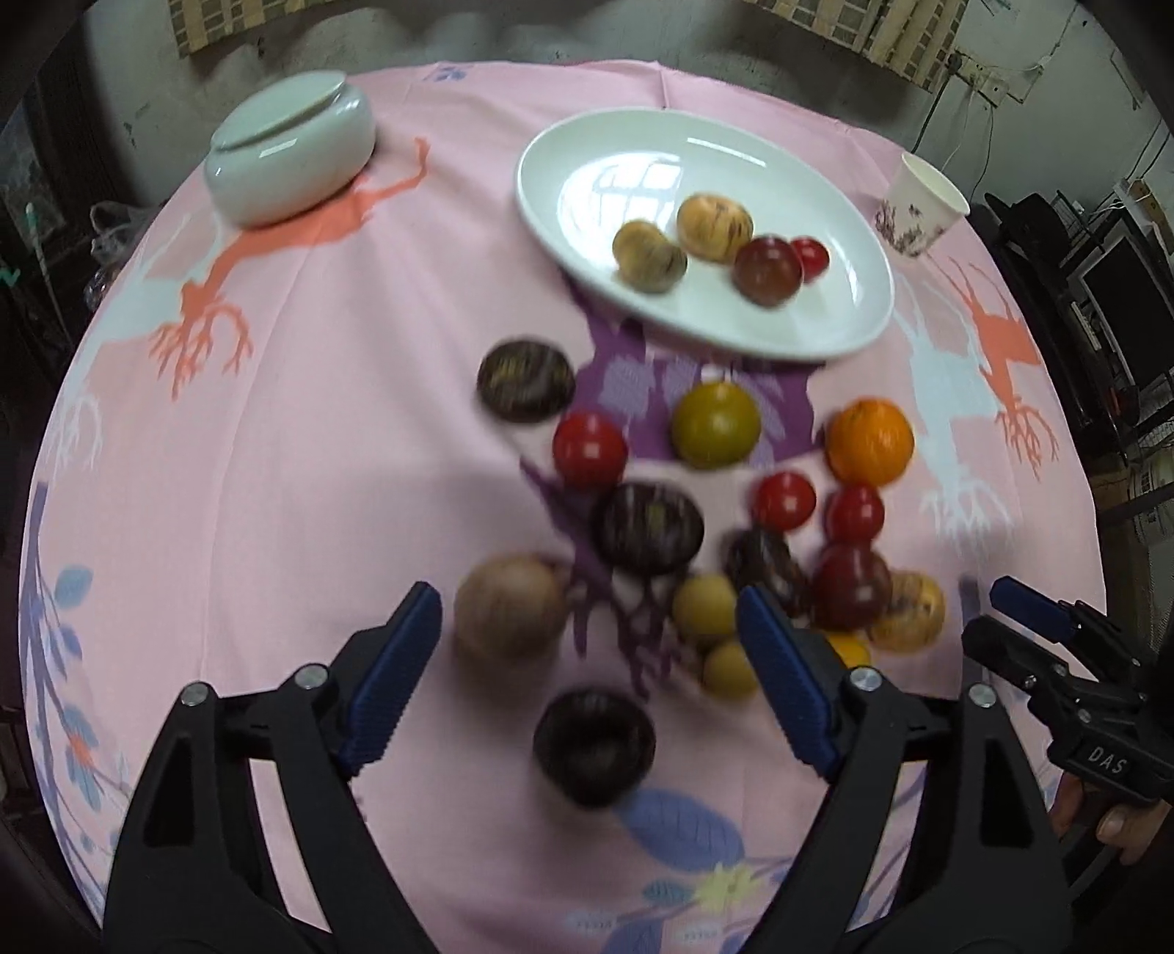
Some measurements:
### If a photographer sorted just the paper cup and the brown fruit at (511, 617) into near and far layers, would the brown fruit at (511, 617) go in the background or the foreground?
The foreground.

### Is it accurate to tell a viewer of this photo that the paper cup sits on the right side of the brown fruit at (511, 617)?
Yes.

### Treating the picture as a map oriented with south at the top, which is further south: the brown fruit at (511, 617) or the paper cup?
The paper cup.

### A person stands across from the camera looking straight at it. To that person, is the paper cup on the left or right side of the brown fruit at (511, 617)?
Left.

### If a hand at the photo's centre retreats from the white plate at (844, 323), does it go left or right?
Left.

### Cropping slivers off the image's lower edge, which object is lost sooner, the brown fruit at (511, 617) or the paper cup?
The brown fruit.

